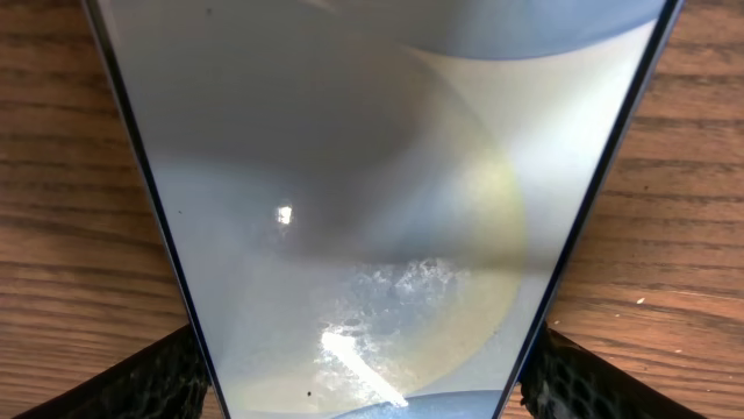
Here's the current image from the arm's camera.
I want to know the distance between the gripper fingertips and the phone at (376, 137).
About 5.6 cm from the phone at (376, 137).
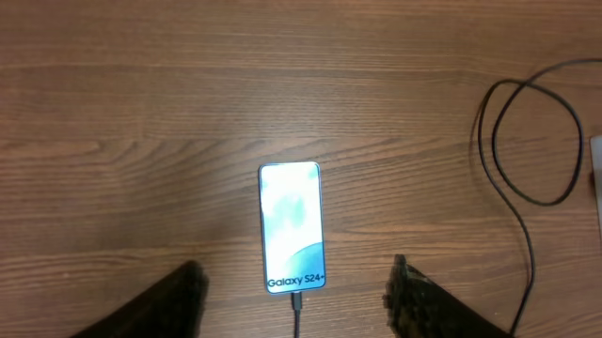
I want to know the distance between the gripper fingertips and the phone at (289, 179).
About 28.4 cm from the phone at (289, 179).
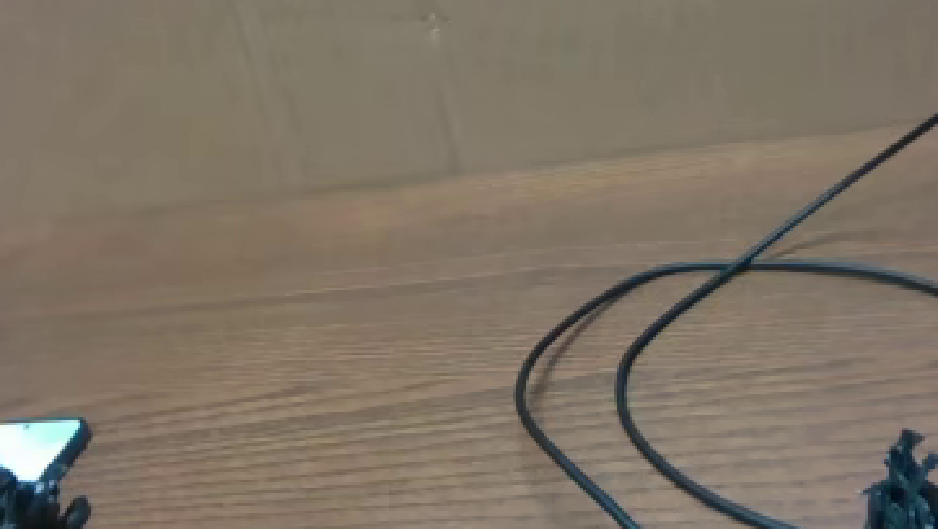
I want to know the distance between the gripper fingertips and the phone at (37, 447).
About 41.3 cm from the phone at (37, 447).
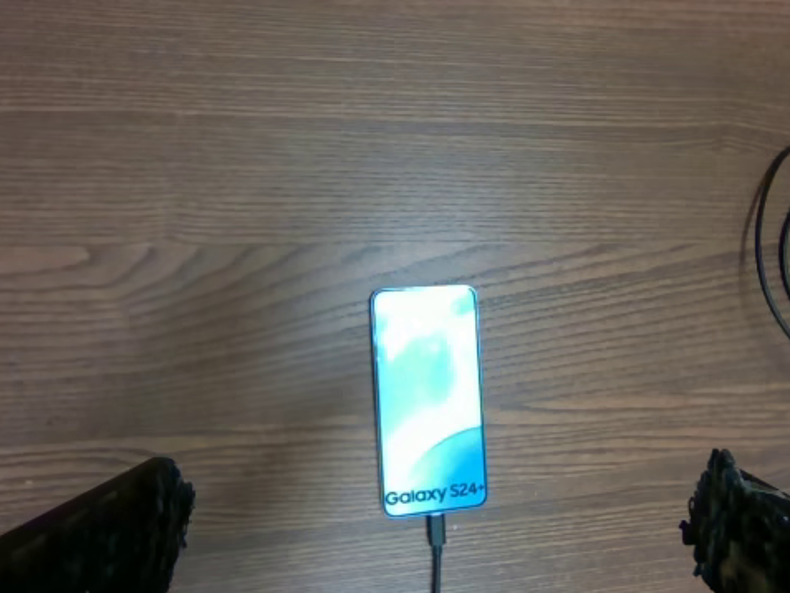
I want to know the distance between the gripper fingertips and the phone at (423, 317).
About 28.5 cm from the phone at (423, 317).
